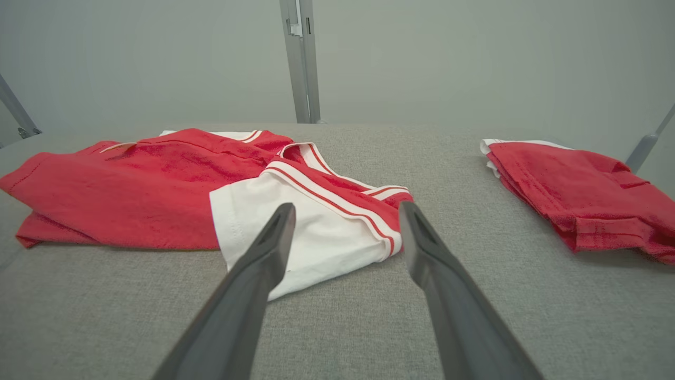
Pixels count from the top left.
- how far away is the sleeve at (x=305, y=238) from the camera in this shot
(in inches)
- 8.3 inches.
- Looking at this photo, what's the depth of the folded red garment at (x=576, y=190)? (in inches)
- Estimated at 8.9 inches.
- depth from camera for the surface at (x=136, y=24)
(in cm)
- Roughly 61.1 centimetres.
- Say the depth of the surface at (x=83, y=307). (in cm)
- About 18.5 centimetres.
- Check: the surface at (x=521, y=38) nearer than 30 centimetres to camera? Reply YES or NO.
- NO
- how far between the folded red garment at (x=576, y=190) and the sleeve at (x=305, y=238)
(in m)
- approx 0.243 metres
